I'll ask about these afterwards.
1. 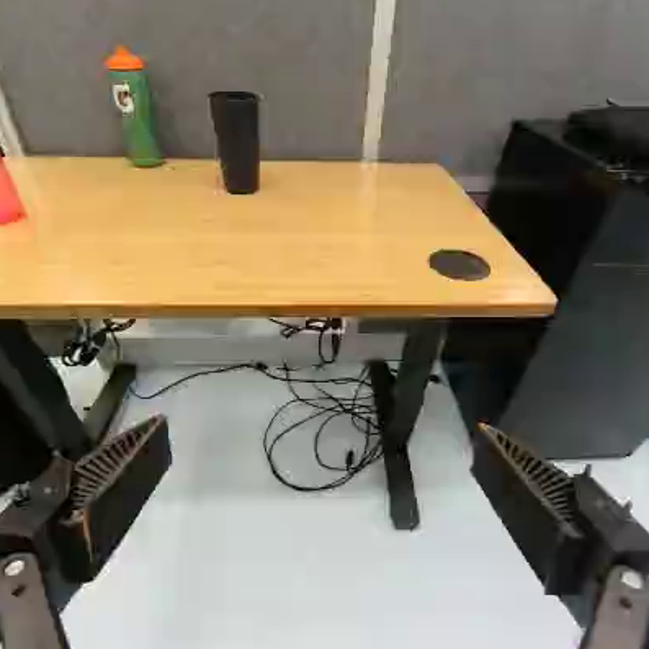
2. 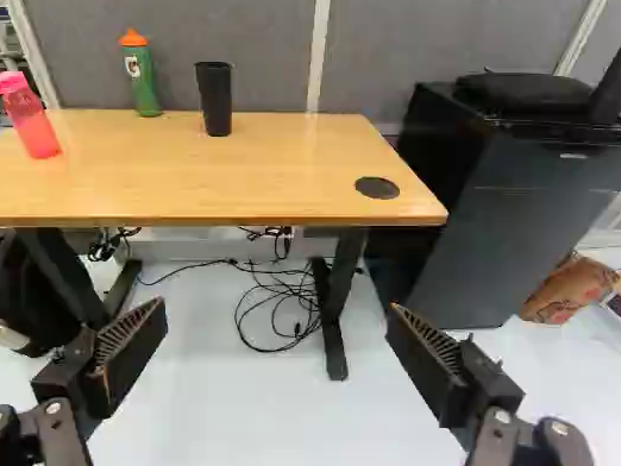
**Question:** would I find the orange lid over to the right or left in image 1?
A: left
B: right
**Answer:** A: left

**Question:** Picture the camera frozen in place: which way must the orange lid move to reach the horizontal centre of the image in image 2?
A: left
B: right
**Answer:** B: right

